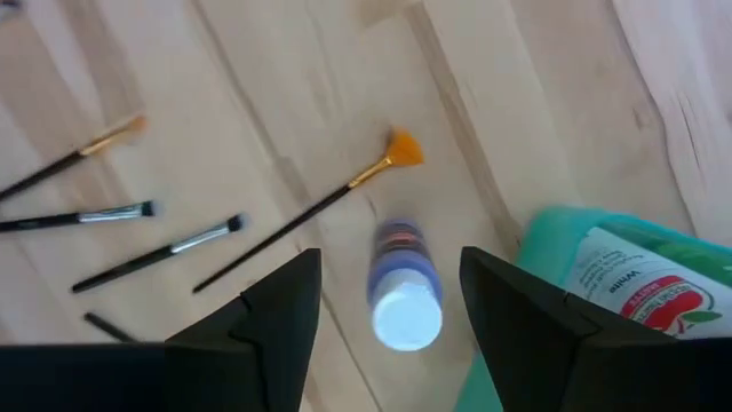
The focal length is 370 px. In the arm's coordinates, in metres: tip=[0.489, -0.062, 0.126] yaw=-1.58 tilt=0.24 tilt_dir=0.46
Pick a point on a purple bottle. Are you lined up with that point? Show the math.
Purple bottle: pixel (403, 285)
Going straight down, the gripper lands at: (404, 204)
Error right in the picture ≈ 0.000 m
Error up in the picture ≈ -0.017 m
Picture right, in the arm's axes = (cos(yaw), sin(yaw)) = (cos(-1.58), sin(-1.58)) = (-0.009, -1.000)
Picture up, in the arm's axes = (-sin(yaw), cos(yaw)) = (1.000, -0.009)
Move = error right × picture right + error up × picture up = 0.000 × (-0.009, -1.000) + (-0.017) × (1.000, -0.009) = (-0.017, 0.000) m
Goal = tip + move = (0.489, -0.062) + (-0.017, 0.000) = (0.472, -0.062) m
Distance to move = √((-0.017)² + 0.000²) = 0.017 m
Lined up (within 0.02 m)? 0.017 < 0.02, so yes
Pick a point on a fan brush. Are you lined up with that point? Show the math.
Fan brush: pixel (332, 197)
Going straight down, the gripper lands at: (404, 204)
Error right in the picture ≈ -0.045 m
Error up in the picture ≈ 0.005 m
Picture right, in the arm's axes = (cos(yaw), sin(yaw)) = (cos(-1.58), sin(-1.58)) = (-0.009, -1.000)
Picture up, in the arm's axes = (-sin(yaw), cos(yaw)) = (1.000, -0.009)
Move = error right × picture right + error up × picture up = -0.045 × (-0.009, -1.000) + 0.005 × (1.000, -0.009) = (0.005, 0.045) m
Goal = tip + move = (0.489, -0.062) + (0.005, 0.045) = (0.494, -0.017) m
Distance to move = √(0.005² + 0.045²) = 0.045 m
Lined up (within 0.02 m)? 0.045 ≥ 0.02, so no
